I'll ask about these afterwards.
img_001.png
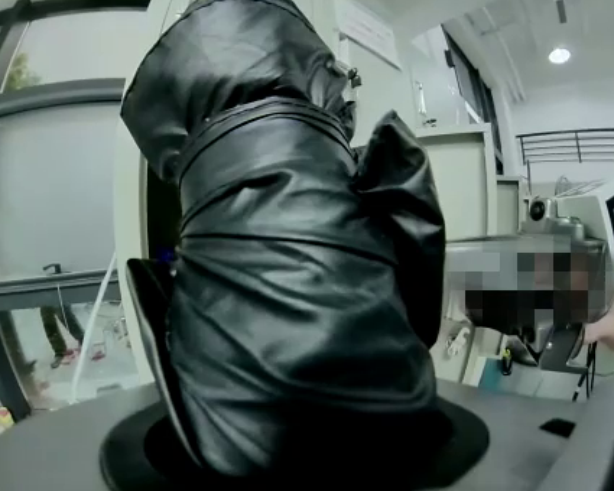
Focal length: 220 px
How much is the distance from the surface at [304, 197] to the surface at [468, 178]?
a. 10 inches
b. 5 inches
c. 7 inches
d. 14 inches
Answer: a.
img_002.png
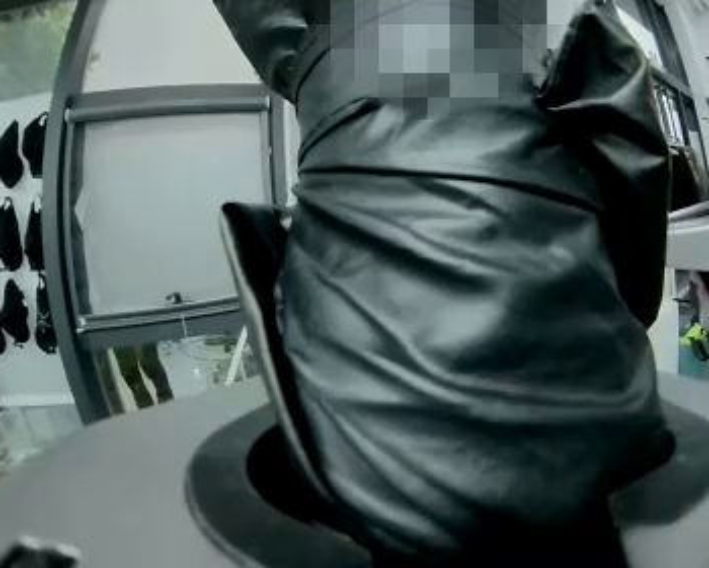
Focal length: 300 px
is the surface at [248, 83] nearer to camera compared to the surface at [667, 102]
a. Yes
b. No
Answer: a.
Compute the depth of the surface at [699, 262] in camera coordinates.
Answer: 4 inches.
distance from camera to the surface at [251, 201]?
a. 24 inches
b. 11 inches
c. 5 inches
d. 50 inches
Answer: d.
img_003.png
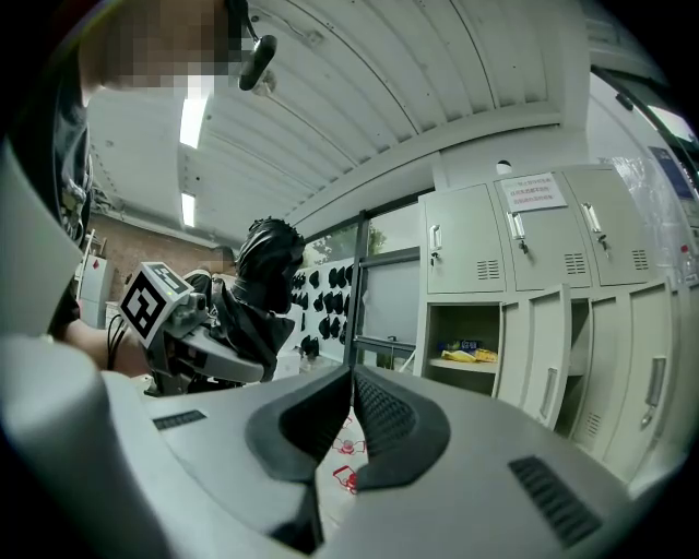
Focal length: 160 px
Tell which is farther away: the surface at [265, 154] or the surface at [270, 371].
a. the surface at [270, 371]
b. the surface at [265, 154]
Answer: b.
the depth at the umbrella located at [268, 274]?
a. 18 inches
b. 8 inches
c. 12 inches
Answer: b.
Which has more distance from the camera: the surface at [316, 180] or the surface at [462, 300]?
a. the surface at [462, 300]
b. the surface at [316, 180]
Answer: b.
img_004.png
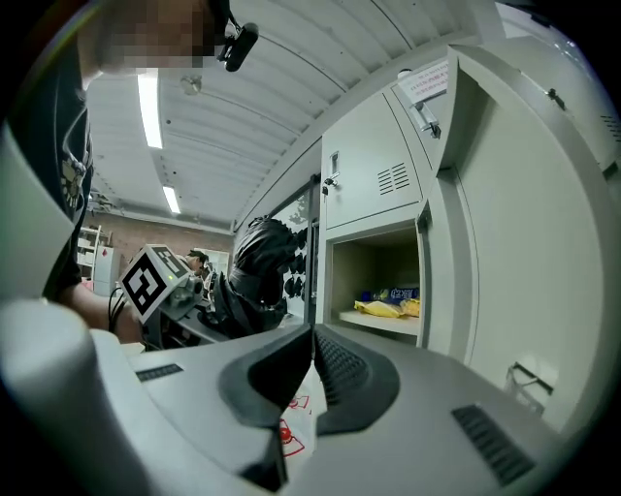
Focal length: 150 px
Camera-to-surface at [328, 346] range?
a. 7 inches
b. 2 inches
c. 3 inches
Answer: c.
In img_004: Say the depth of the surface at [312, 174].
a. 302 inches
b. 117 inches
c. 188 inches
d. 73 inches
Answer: d.
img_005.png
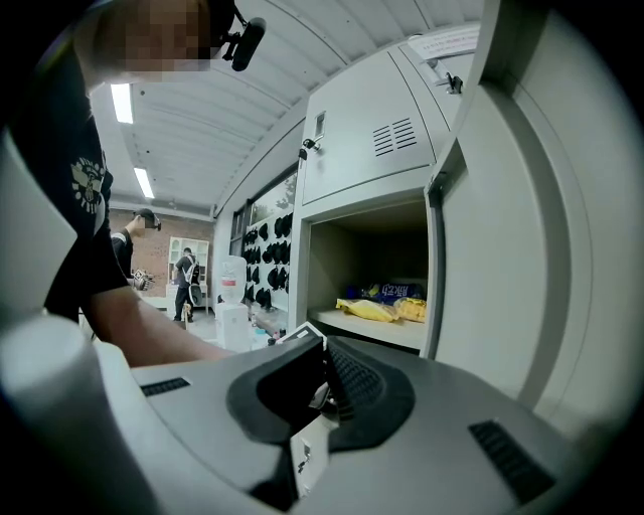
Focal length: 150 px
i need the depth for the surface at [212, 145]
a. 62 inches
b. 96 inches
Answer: a.
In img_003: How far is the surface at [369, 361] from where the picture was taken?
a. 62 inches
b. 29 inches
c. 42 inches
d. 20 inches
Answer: a.
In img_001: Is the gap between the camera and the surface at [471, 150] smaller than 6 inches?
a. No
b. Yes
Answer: a.
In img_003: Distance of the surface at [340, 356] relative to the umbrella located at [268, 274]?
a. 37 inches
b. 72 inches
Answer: b.
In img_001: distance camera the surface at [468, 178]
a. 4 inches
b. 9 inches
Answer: b.
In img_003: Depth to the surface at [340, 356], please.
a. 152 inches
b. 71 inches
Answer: b.
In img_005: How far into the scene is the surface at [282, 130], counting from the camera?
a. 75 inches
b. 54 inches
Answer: b.
